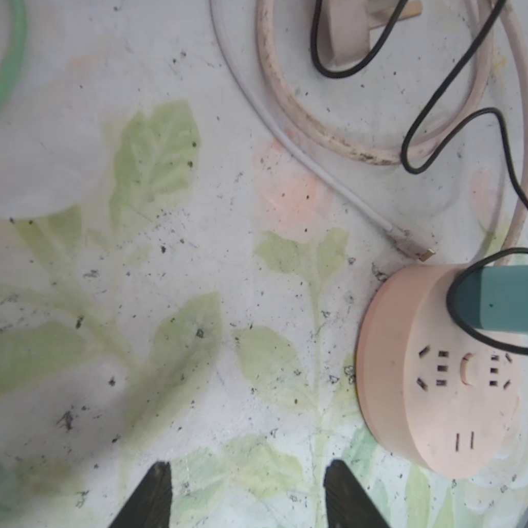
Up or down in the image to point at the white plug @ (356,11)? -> up
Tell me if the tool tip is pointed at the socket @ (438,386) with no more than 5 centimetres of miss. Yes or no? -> no
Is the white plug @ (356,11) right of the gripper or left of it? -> right
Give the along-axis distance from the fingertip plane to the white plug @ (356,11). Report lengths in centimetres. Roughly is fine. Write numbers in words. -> eleven centimetres
